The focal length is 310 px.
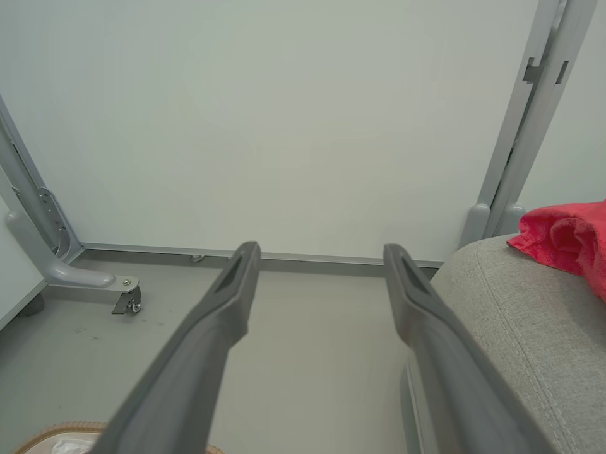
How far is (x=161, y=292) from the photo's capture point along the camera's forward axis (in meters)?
0.76

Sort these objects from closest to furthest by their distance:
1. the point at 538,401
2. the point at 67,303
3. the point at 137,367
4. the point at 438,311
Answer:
the point at 438,311 → the point at 538,401 → the point at 137,367 → the point at 67,303

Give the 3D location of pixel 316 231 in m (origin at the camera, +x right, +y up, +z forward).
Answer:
(0.031, -0.011, 0.700)

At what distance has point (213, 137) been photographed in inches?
23.62

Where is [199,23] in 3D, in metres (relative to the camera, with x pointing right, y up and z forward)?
(-0.166, 0.327, 0.489)

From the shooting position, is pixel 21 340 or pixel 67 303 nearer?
pixel 21 340

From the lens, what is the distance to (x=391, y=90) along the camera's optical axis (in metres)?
0.52

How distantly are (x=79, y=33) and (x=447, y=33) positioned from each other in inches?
23.89

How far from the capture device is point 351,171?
0.61 m

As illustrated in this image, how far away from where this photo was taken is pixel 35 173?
2.259ft

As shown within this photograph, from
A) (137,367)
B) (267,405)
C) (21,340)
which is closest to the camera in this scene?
(267,405)

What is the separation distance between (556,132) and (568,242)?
13.30 inches

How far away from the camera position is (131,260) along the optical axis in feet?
2.83

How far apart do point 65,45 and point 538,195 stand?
2.998ft

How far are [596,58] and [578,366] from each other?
1.653 feet

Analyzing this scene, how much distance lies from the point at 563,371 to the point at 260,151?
538 mm

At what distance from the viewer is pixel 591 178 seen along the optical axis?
55.1 centimetres

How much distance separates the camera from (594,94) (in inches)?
18.78

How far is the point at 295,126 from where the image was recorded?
57.0 cm

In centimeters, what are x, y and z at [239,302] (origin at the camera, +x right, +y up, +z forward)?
(-1.7, -2.1, 8.5)

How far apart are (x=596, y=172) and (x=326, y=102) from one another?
1.695 feet

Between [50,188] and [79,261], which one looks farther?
[79,261]

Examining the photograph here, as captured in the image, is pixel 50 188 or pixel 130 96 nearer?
pixel 130 96
